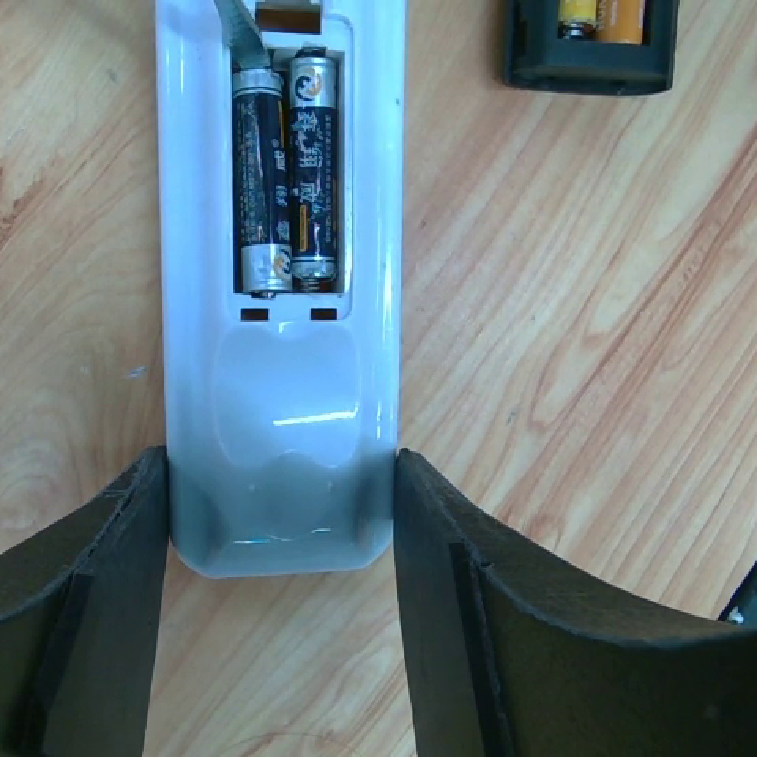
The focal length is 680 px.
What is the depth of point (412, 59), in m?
0.150
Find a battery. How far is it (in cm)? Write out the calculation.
Location: (261, 190)
Edges: (256, 69), (264, 296)
Size in the image = sqrt((264 - 256)**2 + (296 - 69)**2) = 227 px
Real size ~ 4.3 cm
Distance from the camera = focal length * real size / size in the image = 680 * 4.3 / 227 = 12.9 cm
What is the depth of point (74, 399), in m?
0.149
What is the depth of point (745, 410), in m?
0.172
